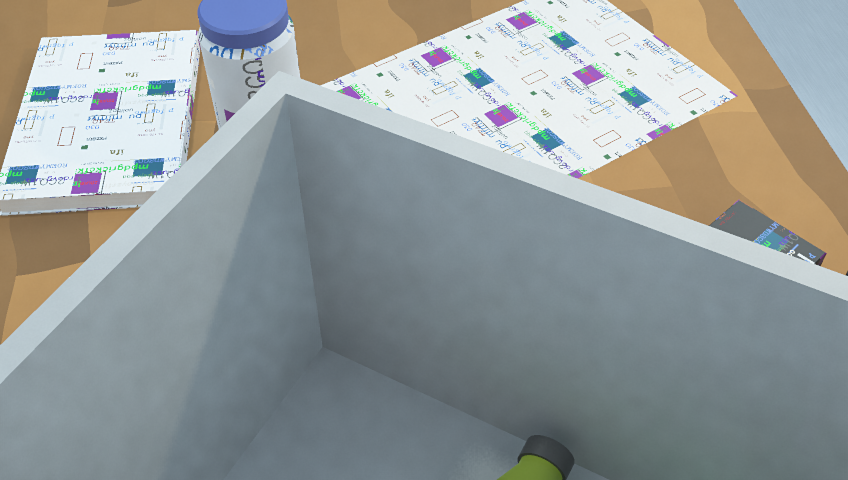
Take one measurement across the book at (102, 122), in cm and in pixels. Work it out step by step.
True size ≈ 14.0 cm
Edge pixels: (14, 127), (191, 118)
Apparent size = √((191 - 14)² + (127 - 118)²) = 177 px
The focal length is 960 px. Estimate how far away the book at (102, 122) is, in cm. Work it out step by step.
Depth = focal length × true size / apparent size = 960 × 14.0 / 177 = 75.9 cm
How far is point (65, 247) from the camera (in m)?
0.704
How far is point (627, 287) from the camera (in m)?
0.451
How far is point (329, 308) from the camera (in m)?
0.602
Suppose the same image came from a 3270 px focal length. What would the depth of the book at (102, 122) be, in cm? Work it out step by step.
Depth = focal length × true size / apparent size = 3270 × 14.0 / 177 = 258.6 cm
